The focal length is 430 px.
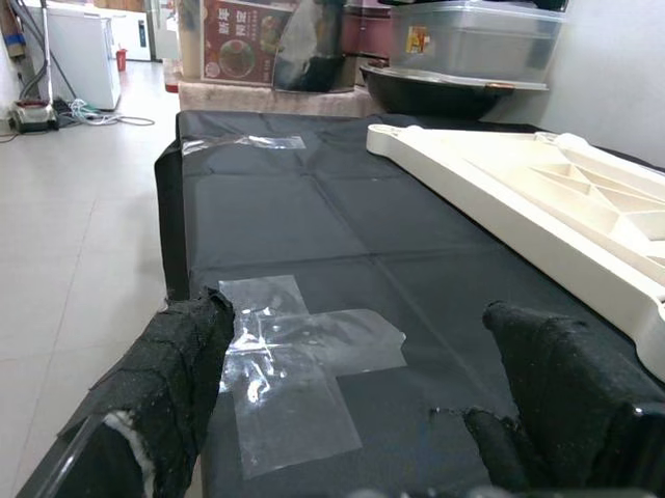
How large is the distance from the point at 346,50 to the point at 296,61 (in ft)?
0.517

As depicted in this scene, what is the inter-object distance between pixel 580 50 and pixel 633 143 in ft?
0.765

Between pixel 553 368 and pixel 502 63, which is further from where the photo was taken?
pixel 502 63

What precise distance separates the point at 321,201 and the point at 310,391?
0.871 feet

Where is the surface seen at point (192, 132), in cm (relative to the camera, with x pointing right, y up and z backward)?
(-21.9, 17.9, -64.2)

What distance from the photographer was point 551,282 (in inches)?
14.58

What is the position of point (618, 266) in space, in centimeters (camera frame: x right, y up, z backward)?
(21.7, -1.2, -32.8)

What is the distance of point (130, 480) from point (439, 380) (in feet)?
0.689

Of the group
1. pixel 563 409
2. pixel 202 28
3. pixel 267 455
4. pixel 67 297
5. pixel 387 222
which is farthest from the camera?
pixel 67 297

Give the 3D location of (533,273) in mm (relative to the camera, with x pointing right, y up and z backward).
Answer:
(175, -21, -380)

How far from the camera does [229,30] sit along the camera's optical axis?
1.028m

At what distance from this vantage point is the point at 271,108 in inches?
43.65

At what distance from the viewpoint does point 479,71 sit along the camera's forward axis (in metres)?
0.887

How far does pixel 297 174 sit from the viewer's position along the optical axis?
0.529 metres

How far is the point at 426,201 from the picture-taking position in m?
0.502

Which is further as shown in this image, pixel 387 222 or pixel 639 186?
pixel 639 186

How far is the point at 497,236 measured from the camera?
436mm

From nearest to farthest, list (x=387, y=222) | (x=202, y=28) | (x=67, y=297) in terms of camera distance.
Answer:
(x=387, y=222) → (x=202, y=28) → (x=67, y=297)

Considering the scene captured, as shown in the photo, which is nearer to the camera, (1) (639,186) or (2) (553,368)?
(2) (553,368)

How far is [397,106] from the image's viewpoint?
3.164 ft

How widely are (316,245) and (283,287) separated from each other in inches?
2.88

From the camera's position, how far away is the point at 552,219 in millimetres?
408

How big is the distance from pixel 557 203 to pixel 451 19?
0.540 meters
